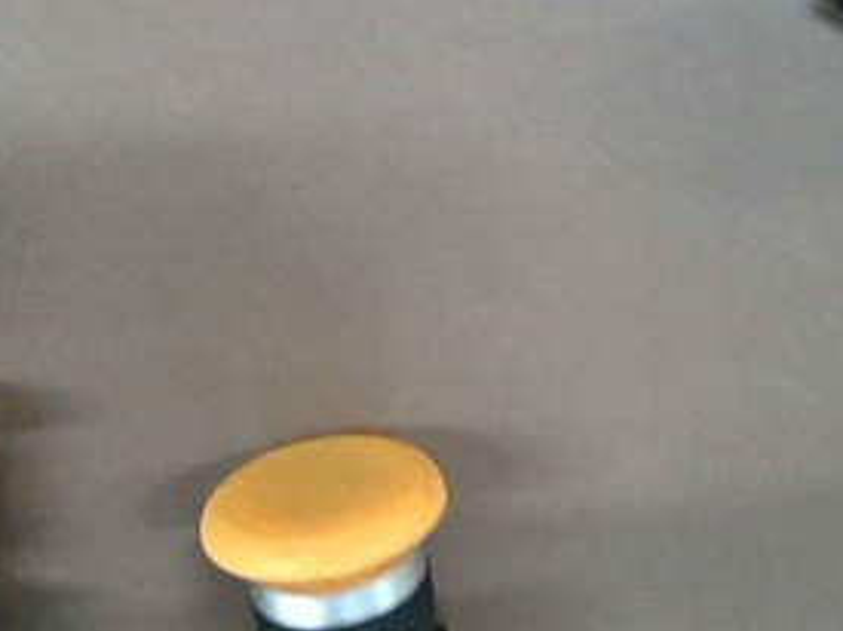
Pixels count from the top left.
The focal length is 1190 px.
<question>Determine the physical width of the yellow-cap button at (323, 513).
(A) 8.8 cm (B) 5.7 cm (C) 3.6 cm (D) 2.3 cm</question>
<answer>C</answer>
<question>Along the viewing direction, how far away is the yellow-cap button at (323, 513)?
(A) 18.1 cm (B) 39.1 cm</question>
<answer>A</answer>
